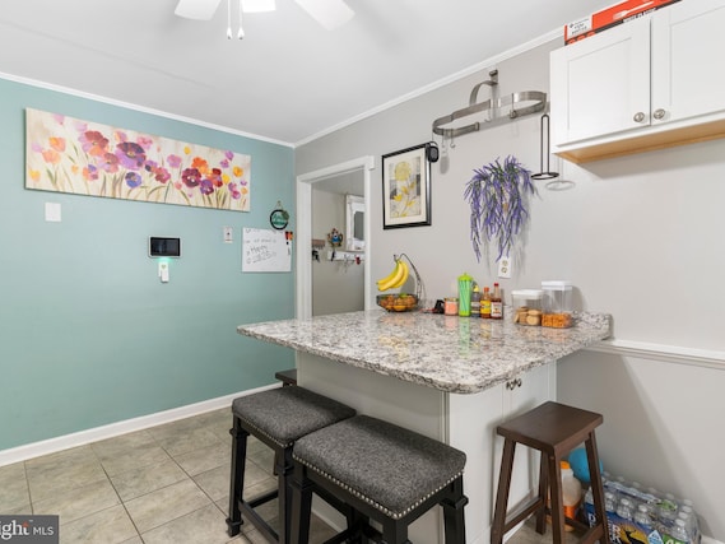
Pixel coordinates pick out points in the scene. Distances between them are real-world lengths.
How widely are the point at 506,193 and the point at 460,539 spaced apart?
1.63 metres

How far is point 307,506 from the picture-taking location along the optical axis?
1.32m

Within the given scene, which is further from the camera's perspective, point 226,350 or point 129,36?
point 226,350

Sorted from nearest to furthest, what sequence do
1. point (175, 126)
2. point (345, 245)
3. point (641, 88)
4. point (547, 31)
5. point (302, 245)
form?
point (641, 88), point (547, 31), point (175, 126), point (302, 245), point (345, 245)

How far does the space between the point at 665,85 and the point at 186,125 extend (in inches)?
122

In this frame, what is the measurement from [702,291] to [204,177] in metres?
3.29

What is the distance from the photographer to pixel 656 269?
163 centimetres

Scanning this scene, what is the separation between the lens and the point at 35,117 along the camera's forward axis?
2494mm

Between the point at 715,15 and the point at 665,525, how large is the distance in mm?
1892

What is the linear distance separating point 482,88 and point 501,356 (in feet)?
5.64

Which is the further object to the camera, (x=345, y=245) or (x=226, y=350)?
(x=345, y=245)

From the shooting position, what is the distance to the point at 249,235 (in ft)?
11.4

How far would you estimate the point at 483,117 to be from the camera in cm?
223

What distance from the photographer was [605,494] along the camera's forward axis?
1.65m

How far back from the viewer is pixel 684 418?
1572 mm

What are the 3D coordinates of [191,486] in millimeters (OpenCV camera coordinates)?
(-934, 1176, 2144)

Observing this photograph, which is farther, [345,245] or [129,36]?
[345,245]

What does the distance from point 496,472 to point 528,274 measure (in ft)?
3.31

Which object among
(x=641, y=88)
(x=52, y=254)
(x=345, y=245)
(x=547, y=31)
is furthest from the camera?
(x=345, y=245)

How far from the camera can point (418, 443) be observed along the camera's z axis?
1.21 metres

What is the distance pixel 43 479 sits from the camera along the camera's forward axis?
225cm

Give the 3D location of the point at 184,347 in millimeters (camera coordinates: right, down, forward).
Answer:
(-1421, 601, 3125)

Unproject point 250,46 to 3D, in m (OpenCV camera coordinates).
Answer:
(-0.60, -1.21, 2.08)
